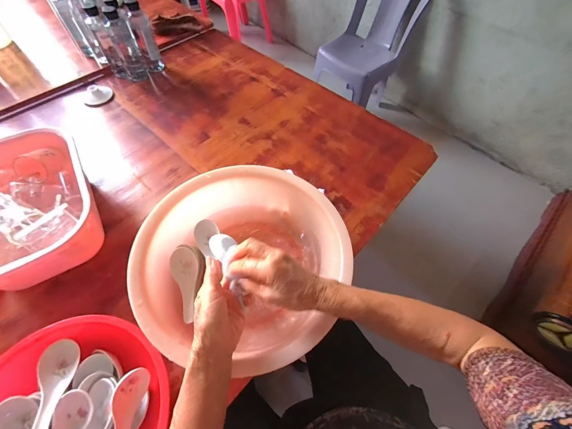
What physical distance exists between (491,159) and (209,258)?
1.510 m

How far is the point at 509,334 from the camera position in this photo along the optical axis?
40.33 inches

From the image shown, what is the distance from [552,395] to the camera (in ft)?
0.709

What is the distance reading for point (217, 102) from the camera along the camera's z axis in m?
0.751

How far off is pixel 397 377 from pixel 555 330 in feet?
1.598

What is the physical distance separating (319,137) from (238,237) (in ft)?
1.150

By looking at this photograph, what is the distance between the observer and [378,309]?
1.016ft

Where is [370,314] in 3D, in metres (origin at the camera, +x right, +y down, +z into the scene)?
(0.099, 0.117, 0.311)

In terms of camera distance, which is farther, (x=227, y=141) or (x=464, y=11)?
(x=464, y=11)

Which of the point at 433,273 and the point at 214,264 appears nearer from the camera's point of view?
the point at 214,264

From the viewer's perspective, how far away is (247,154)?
25.41 inches

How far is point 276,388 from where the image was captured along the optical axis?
0.918 m

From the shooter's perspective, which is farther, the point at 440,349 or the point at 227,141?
the point at 227,141

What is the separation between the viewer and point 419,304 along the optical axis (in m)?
0.328

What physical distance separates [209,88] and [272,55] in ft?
4.786

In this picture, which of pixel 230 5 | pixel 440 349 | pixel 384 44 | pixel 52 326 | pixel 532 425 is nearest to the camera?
pixel 532 425

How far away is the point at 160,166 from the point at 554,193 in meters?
1.655

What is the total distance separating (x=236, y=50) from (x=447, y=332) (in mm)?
950

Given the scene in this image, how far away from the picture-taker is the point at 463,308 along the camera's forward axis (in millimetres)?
1226

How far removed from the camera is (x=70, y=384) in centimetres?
36.3

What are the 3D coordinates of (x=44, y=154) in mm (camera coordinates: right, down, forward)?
(-463, -115, 508)

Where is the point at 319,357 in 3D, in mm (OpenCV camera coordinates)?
(66, 289, 535)

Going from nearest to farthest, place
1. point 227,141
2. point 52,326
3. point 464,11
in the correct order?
point 52,326 → point 227,141 → point 464,11
